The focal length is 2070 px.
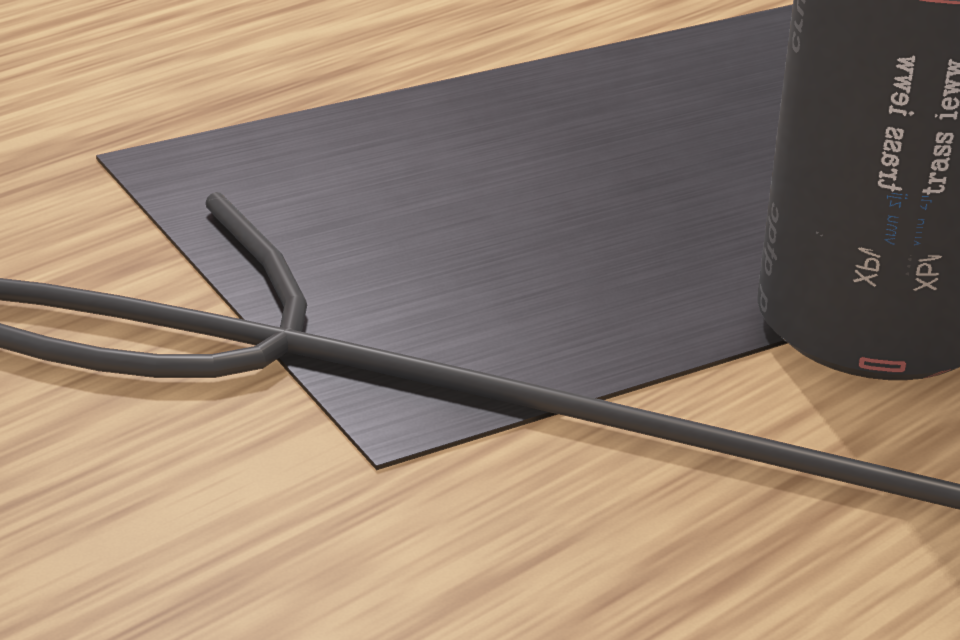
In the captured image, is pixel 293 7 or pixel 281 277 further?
pixel 293 7

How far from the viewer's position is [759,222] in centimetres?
68.3

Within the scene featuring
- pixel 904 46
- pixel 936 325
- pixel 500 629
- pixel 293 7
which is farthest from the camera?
pixel 293 7

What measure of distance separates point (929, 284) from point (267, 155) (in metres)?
0.243

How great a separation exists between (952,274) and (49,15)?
39.4cm

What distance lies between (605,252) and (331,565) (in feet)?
0.588

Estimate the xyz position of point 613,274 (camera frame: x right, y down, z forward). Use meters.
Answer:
(0.042, -0.014, 0.650)

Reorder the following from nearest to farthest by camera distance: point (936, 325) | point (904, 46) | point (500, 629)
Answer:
point (500, 629) < point (904, 46) < point (936, 325)

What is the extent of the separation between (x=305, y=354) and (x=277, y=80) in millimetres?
195

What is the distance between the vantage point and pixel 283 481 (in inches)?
21.82

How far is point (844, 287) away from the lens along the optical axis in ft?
1.922

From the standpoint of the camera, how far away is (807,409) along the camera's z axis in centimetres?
59.2

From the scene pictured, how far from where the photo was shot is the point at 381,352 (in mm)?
594

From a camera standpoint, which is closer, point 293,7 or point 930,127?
point 930,127

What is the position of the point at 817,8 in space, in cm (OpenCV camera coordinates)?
(9.1, -8.4, 55.8)

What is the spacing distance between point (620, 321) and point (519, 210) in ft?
0.244

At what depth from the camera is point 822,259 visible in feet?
1.923

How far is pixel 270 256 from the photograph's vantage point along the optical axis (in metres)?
0.639

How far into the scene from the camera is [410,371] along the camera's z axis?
0.590 m

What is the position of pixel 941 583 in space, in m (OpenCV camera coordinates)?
(0.118, 0.067, 0.527)

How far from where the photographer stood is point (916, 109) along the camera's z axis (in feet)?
1.810

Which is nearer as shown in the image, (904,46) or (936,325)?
(904,46)

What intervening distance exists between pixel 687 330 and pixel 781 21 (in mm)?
244
